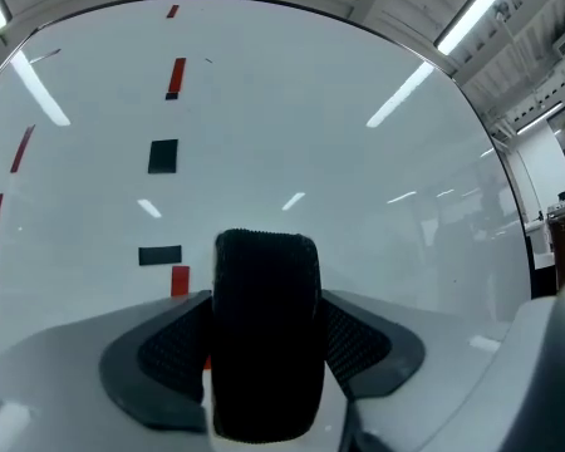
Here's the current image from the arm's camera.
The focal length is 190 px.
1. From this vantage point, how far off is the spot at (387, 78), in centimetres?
Approximately 23.7 cm.
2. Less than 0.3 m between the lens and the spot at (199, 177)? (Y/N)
Y.
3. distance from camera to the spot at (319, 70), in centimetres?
Approximately 18.7 cm.
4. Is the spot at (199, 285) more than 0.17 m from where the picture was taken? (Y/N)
N.
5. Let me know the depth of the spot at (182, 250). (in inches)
Approximately 4.3 in.
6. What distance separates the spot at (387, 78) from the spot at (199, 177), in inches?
Approximately 13.0 in.
